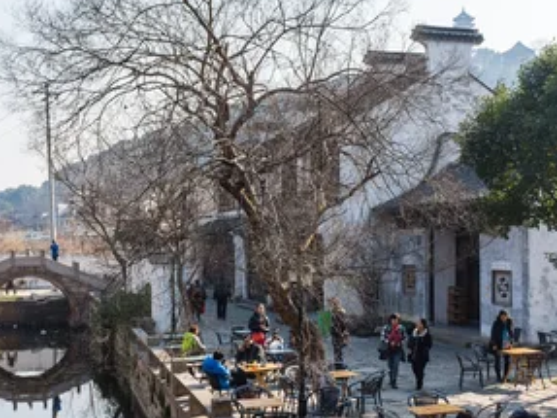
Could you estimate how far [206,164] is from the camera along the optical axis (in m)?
14.1

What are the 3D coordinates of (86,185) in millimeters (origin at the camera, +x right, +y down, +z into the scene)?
(-4724, -566, 24209)

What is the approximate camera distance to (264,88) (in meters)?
15.4

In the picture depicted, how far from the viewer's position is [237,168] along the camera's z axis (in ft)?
45.8

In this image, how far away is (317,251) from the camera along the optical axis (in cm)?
1908

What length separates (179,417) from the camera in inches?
667

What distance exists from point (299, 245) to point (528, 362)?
6.23 meters

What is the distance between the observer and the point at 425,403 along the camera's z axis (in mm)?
13668

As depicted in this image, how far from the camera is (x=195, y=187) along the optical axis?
1477 cm

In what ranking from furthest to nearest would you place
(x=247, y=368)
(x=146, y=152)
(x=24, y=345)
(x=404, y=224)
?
(x=24, y=345)
(x=404, y=224)
(x=247, y=368)
(x=146, y=152)

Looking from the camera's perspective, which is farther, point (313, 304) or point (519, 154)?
point (313, 304)

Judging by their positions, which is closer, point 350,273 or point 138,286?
point 350,273

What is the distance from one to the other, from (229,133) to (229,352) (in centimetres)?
1209

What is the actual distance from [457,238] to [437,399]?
54.6 feet

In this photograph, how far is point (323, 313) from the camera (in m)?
21.4

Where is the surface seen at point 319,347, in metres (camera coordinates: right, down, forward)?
(0.65, 2.21, 15.55)

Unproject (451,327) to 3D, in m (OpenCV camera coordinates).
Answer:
(5.22, 3.57, 29.20)

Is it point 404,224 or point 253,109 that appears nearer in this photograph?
point 253,109

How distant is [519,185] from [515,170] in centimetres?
35

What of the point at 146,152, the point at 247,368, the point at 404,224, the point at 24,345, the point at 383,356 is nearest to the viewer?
the point at 146,152

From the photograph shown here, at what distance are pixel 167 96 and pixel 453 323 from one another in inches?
689

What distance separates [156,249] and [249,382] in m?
2.95

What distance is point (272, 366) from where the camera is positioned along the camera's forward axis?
17639mm
